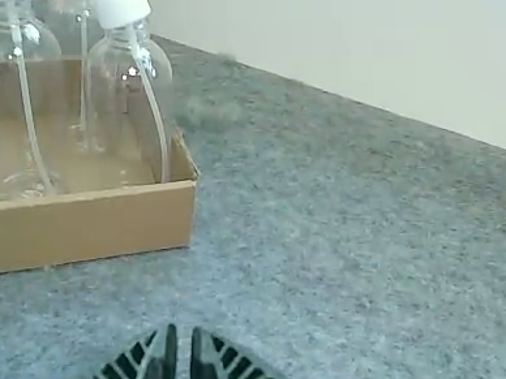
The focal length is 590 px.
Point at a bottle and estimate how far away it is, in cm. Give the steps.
Pixel: (131, 70)
Endpoints: (90, 52), (158, 46)
Apparent span = sqrt((158 - 90)^2 + (52 - 46)^2) = 68 px
True span ≈ 3.2 cm
Depth = focal length * true span / apparent span = 590 * 3.2 / 68 = 27.8 cm
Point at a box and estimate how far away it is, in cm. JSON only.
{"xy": [93, 223], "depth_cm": 26.8}
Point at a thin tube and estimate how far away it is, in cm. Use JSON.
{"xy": [12, 11], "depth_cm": 25.5}
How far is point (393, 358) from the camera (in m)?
0.27
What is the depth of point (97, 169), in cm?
35.3
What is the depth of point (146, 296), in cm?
27.7
